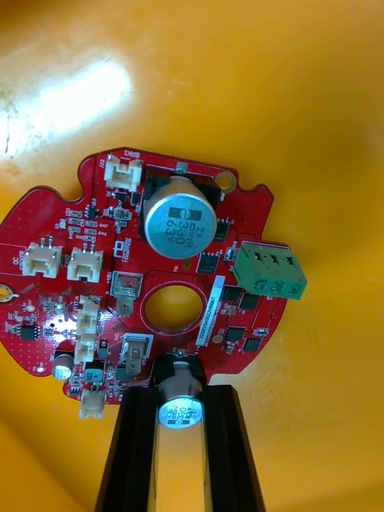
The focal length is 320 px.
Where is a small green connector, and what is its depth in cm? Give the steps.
Pixel: (256, 269)
Edges: (235, 265), (304, 276)
Apparent size = √((304 - 235)² + (276 - 265)²) = 70 px
Physical size ≈ 1.9 cm
Distance = focal length × physical size / apparent size = 320 × 1.9 / 70 = 8.7 cm
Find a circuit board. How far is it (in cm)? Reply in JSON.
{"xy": [44, 306], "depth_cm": 9.1}
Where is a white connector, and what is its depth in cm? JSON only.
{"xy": [115, 174], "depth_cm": 7.6}
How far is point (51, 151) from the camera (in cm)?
8.8
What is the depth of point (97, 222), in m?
0.08
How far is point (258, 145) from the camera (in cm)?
8.7
